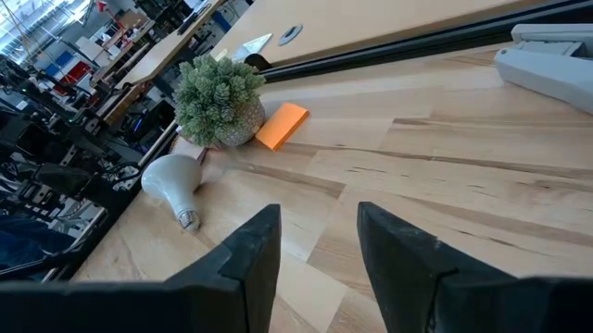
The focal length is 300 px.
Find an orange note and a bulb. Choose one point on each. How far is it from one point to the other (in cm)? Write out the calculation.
Orange note: at (287, 119), depth ~ 45.3 cm
Bulb: at (171, 176), depth ~ 46.6 cm
Gap in the image plane ~ 19.9 cm
Depth gap = 46.6 - 45.3 = 1.3 cm
Total distance = sqrt(gap in the image plane**2 + depth gap**2) = sqrt(19.9**2 + 1.3**2) = 19.9 cm
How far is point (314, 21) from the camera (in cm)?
67.4
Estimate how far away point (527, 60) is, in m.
0.232
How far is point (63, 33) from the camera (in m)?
3.597
